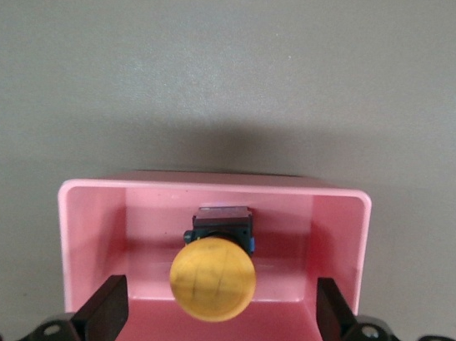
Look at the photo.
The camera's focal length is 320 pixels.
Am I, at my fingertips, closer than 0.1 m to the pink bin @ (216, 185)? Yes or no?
yes

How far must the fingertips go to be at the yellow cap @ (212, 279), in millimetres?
29 mm

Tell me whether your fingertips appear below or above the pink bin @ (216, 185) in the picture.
below

